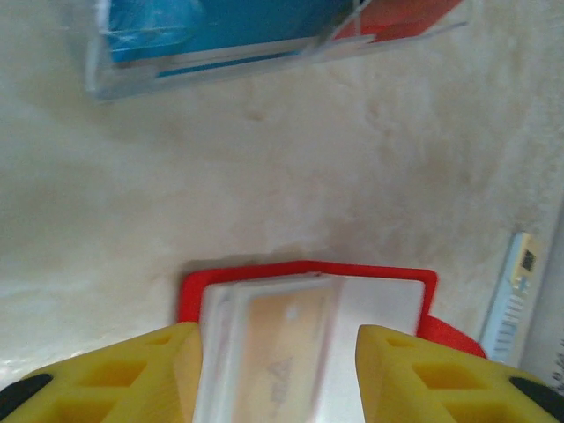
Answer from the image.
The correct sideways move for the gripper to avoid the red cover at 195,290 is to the right.
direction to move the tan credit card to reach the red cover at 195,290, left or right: left
